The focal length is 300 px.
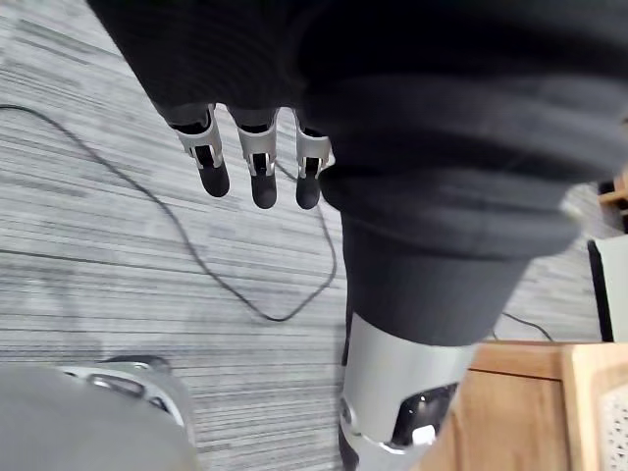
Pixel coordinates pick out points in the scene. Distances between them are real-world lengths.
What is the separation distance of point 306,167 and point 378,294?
10.0 cm

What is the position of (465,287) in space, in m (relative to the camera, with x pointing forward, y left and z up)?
(0.065, -0.032, -0.010)

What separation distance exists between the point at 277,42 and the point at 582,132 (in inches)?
2.36

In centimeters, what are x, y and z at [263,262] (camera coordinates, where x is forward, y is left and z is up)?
(61.7, 12.1, -3.8)

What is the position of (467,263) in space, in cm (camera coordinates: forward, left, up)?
(6.4, -3.1, -0.4)

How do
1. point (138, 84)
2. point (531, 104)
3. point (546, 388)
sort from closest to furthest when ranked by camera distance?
point (531, 104) < point (546, 388) < point (138, 84)

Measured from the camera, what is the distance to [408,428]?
2.94 inches

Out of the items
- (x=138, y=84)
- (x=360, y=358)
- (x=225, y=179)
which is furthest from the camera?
(x=138, y=84)

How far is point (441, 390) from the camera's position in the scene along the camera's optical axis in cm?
7.2

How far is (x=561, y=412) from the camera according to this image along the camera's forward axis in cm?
37.9

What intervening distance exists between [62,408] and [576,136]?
0.318m

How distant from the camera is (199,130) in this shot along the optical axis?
0.130 m

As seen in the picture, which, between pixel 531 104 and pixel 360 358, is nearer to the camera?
pixel 531 104

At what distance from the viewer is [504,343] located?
46.4 cm

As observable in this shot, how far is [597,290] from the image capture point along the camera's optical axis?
1.048 m

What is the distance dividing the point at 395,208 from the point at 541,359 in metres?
0.481

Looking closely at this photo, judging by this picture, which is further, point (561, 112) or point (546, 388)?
point (546, 388)

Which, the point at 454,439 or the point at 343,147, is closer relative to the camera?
the point at 343,147

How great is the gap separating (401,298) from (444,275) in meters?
0.011

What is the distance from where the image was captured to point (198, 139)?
0.138 meters

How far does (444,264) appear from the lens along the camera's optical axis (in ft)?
0.210

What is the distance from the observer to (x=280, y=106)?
8.5cm
